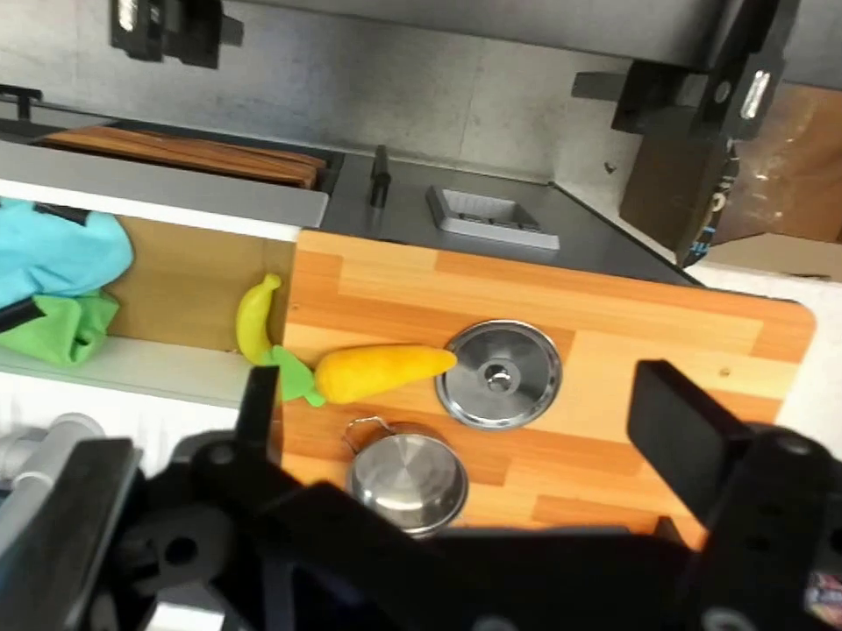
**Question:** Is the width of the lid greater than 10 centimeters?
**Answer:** no

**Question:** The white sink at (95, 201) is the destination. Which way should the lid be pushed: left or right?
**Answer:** left

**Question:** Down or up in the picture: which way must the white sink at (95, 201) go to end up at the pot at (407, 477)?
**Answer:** down

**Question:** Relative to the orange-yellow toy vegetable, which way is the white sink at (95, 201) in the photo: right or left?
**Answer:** left

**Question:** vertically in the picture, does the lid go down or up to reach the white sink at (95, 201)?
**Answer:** up

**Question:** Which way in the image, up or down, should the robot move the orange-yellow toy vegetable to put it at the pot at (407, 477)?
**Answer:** down

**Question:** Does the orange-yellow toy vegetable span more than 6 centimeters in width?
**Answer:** no

